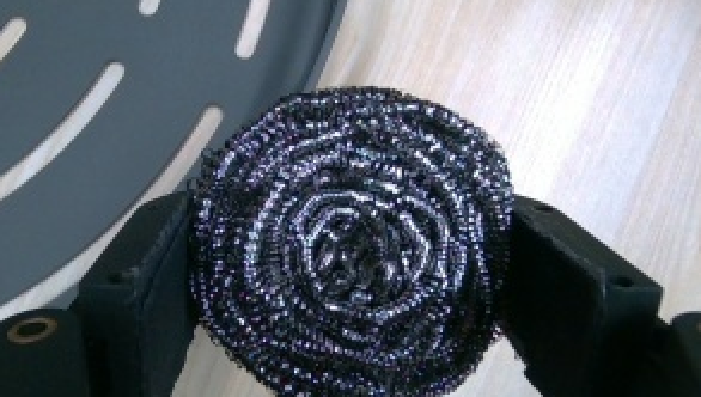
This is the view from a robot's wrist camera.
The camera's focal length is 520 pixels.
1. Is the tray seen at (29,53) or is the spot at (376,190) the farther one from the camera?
The tray seen at (29,53).
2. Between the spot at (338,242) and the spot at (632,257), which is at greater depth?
The spot at (632,257).
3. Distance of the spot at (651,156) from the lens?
8.6 inches.
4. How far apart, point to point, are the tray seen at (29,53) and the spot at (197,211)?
5.6 inches.
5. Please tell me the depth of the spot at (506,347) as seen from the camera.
7.9 inches.
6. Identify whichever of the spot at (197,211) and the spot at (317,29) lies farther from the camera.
The spot at (317,29).
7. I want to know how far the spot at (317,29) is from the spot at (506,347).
5.5 inches.
